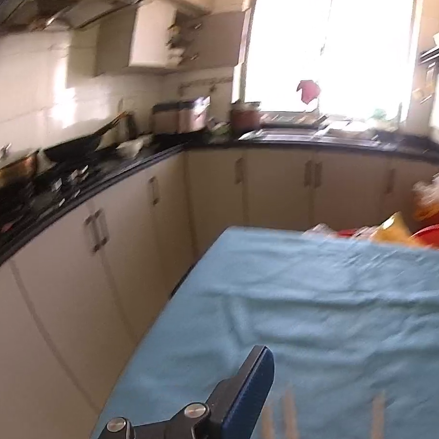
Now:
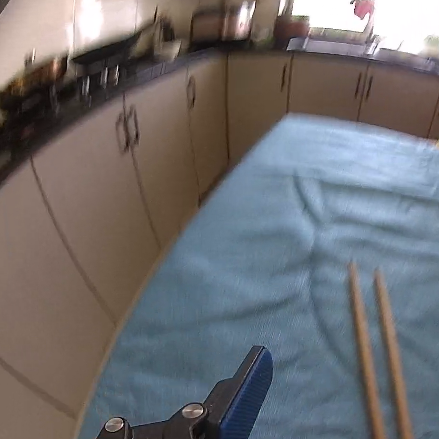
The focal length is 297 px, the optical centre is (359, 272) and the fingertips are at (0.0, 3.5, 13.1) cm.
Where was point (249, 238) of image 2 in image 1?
[185, 360]
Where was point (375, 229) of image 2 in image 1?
[291, 343]
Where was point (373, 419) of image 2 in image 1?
out of view
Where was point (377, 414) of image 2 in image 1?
out of view
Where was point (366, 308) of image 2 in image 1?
[274, 418]
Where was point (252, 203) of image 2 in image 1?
[188, 327]
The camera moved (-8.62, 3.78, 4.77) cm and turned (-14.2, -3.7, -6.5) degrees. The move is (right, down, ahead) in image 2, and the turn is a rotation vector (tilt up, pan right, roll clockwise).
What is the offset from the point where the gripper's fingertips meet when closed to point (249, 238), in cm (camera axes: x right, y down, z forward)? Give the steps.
In image 1: (185, 360)
Lens distortion: too large to triangulate
Estimated depth: about 28.2 cm
Right of the camera: about -11.1 cm
Down from the camera: about -3.4 cm
From the fingertips = (right, down, depth) - fingertips = (-11.1, -3.4, 28.2) - (0.0, 3.5, 13.1) = (-11.1, -6.9, 15.1) cm
If I closed now, would that point be between the fingertips? no
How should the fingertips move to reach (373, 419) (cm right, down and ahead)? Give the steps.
In image 1: out of view, so can't triangulate
Estimated depth: about 18.8 cm
Right of the camera: about 1.0 cm
Down from the camera: about 10.2 cm
From the fingertips = (right, down, depth) - fingertips = (1.0, 10.2, 18.8) - (0.0, 3.5, 13.1) = (1.0, 6.7, 5.7) cm
If I closed now, would that point be between the fingertips? no
